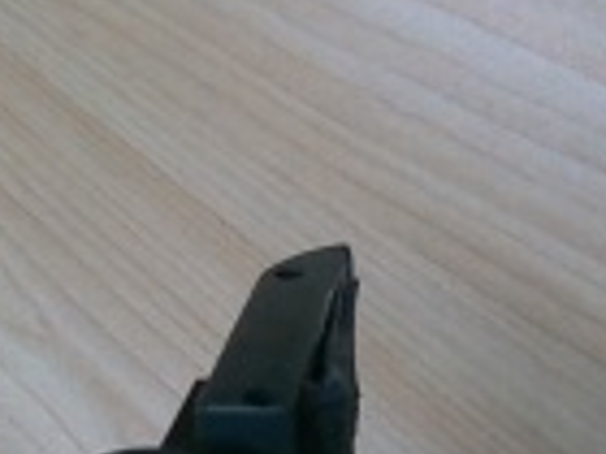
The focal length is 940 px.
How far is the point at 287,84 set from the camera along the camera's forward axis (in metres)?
0.185

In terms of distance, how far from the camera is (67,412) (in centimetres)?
17.8

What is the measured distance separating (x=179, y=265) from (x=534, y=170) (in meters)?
0.068

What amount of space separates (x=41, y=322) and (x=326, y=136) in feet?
0.212

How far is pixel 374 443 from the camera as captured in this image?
0.156 meters

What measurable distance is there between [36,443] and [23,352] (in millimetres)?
18

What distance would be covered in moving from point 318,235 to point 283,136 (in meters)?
0.022

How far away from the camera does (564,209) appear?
0.158 m

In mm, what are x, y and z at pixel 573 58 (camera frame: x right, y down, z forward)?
(49, -31, 166)

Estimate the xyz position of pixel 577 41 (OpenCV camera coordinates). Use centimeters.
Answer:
(5.0, -3.4, 16.7)

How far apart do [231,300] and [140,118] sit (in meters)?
0.044

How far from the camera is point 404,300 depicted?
0.163 meters

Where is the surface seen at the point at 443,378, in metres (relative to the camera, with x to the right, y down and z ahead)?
(0.024, 0.025, 0.156)

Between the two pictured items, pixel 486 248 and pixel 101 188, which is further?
pixel 101 188

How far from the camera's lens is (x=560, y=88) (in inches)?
6.51

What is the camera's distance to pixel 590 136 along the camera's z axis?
0.160 metres

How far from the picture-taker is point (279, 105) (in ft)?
0.605

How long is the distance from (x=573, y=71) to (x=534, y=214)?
1.10 inches

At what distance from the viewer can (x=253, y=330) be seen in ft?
0.277
